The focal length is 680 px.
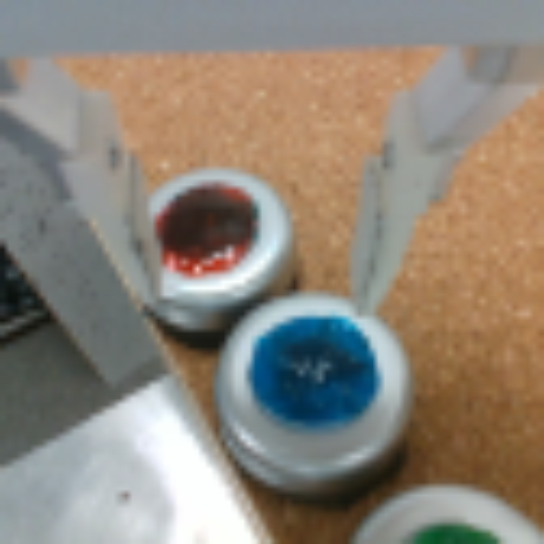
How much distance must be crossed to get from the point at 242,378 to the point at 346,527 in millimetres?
66

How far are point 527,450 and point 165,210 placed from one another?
165mm

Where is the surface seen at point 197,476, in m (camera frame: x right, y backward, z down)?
(-0.081, -0.685, 0.204)

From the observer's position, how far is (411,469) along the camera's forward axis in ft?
0.820

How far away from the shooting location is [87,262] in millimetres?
1349

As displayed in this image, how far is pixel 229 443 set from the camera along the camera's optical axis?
0.232 m

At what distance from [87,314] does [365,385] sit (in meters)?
1.267

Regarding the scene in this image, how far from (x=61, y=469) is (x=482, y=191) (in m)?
0.556

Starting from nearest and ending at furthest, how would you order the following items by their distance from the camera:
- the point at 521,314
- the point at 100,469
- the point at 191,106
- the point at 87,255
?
the point at 521,314 < the point at 191,106 < the point at 100,469 < the point at 87,255

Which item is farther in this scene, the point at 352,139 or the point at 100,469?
the point at 100,469

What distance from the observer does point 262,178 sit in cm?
33.4

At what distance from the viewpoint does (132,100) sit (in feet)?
1.227

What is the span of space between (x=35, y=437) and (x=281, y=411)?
5.066 feet

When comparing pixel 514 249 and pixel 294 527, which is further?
pixel 514 249

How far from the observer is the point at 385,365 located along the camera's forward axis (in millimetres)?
230

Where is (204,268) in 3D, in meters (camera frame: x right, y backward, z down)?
(-0.028, -0.259, -0.002)

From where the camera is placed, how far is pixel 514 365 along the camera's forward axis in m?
0.267

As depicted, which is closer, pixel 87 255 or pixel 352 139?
pixel 352 139

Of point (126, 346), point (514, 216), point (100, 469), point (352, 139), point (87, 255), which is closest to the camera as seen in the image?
point (514, 216)

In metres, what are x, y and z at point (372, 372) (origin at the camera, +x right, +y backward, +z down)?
(0.031, -0.225, 0.033)

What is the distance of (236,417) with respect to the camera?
22.4 cm

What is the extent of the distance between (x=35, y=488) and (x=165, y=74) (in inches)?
19.30

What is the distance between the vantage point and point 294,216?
0.318 metres
